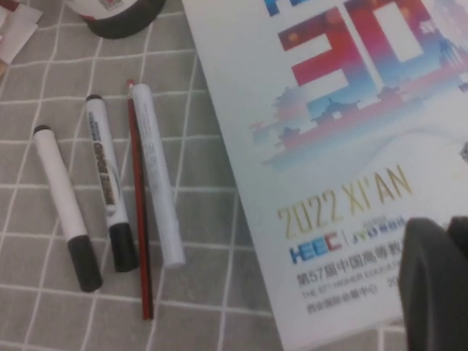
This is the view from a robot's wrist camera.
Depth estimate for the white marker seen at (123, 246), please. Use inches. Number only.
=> 13.5
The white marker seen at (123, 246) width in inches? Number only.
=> 0.6
